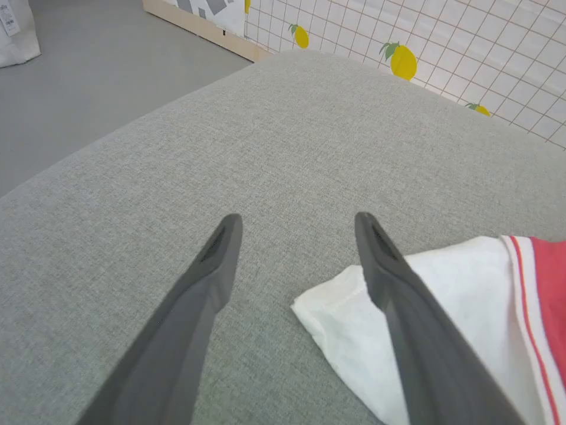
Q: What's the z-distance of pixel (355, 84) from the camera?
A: 34.5 centimetres.
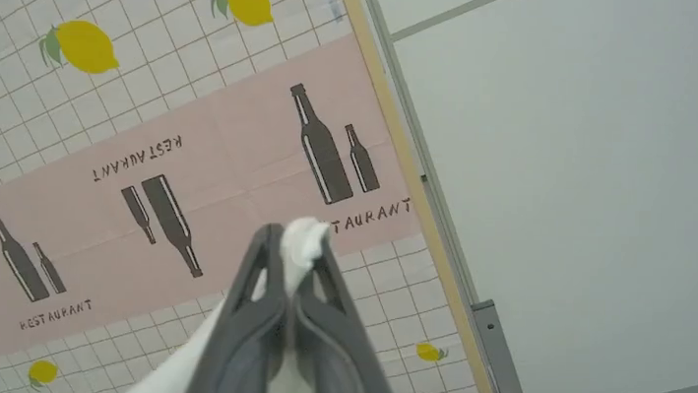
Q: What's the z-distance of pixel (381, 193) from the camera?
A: 74.8 centimetres.
